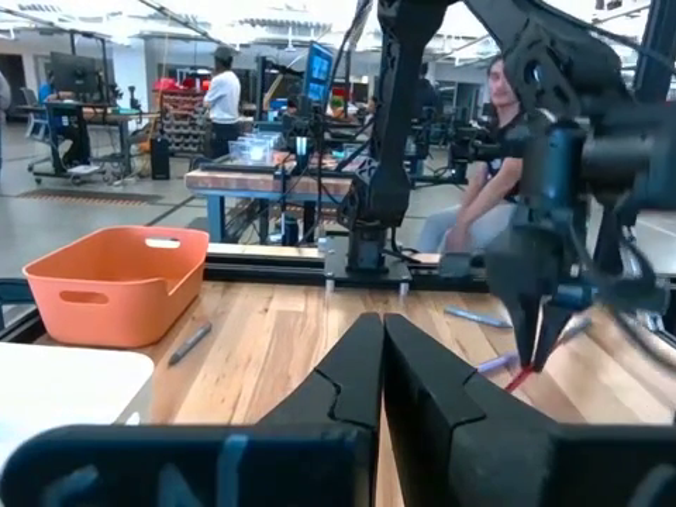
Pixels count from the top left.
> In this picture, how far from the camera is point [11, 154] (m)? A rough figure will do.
5.18
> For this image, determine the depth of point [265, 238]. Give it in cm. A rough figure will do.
251
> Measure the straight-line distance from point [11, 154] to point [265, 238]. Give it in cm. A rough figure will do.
436
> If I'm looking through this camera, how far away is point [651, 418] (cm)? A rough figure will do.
41
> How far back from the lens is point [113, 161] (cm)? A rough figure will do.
517
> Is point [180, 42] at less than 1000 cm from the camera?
Yes.
